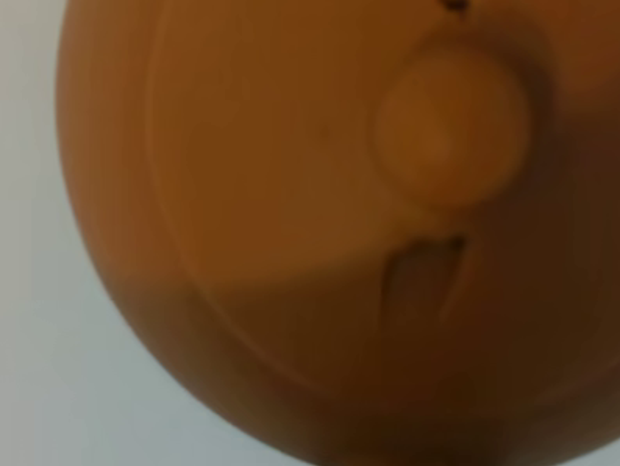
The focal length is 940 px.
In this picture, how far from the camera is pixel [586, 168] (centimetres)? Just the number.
9.4
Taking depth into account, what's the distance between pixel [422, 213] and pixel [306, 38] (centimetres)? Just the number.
2.0
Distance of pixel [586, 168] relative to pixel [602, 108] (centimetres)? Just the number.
0.6
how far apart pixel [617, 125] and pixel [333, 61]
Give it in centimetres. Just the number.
2.9
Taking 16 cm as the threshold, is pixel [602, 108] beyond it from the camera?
No.
